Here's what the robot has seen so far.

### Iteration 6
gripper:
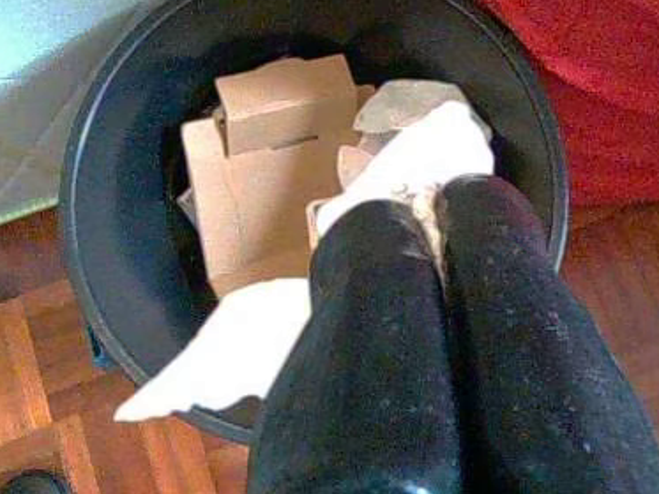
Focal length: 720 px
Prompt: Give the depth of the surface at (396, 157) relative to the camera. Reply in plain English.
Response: Estimated at 11.6cm.

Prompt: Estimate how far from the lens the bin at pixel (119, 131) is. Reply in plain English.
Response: 47.4cm from the camera.

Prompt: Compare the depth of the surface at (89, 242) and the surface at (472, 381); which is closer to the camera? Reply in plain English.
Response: The surface at (472, 381) sits closer.


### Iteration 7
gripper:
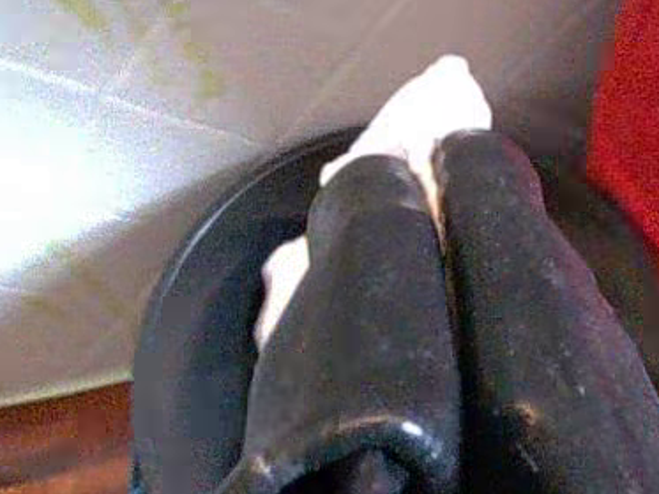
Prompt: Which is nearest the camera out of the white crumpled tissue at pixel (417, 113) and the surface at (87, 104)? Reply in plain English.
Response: The white crumpled tissue at pixel (417, 113) is closest.

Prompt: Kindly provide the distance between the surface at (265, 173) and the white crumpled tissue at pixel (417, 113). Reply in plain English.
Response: About 36.6cm apart.

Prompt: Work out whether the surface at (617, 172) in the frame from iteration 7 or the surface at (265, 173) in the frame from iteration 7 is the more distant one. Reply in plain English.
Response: My answer is the surface at (265, 173) in the frame from iteration 7.

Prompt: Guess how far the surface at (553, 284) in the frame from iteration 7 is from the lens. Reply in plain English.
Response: The surface at (553, 284) in the frame from iteration 7 sits about 6.4cm away.

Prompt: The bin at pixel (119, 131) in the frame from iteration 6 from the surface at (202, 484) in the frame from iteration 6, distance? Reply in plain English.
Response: ~37.1cm

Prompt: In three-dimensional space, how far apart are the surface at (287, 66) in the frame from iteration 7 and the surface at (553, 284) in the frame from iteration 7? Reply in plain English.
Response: Around 37.1cm.

